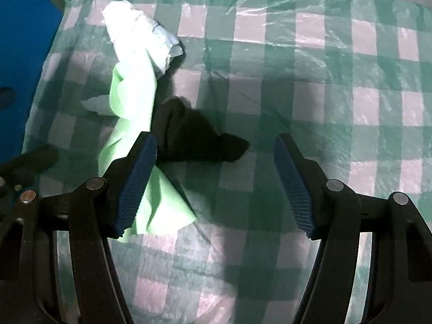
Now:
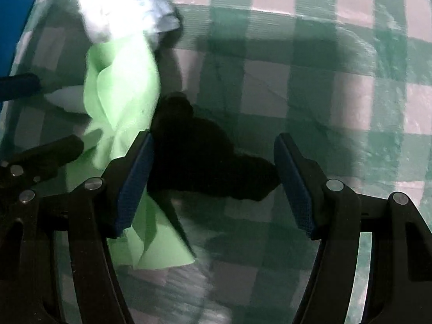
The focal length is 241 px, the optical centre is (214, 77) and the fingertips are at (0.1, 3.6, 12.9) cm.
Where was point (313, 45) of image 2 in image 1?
[278, 64]
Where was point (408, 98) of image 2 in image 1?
[355, 98]
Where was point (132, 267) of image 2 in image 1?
[139, 236]
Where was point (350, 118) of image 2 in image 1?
[307, 114]
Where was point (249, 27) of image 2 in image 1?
[232, 53]
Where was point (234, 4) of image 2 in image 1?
[221, 37]
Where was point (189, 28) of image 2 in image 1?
[189, 54]
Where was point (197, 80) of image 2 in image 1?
[196, 91]
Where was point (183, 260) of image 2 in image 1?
[185, 224]
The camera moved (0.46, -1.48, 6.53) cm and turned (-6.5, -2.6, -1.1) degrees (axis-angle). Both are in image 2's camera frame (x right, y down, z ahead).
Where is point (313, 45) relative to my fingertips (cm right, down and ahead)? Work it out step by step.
Match in image 1: (278, 64)
Lens distortion: too large to triangulate
Estimated depth ≈ 14.8 cm
Right of the camera ≈ 6.5 cm
Down from the camera ≈ -2.1 cm
From the fingertips = (right, down, depth) - fingertips = (6.5, -2.1, 14.8) - (0.1, 3.6, 12.9) = (6.4, -5.7, 1.9) cm
Is that point where the fingertips would close? no
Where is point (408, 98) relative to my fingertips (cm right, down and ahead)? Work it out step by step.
Match in image 1: (355, 98)
Lens distortion: too large to triangulate
Estimated depth ≈ 12.8 cm
Right of the camera ≈ 13.6 cm
Down from the camera ≈ 1.5 cm
From the fingertips = (right, down, depth) - fingertips = (13.6, 1.5, 12.8) - (0.1, 3.6, 12.9) = (13.5, -2.1, -0.1) cm
Is that point where the fingertips would close? no
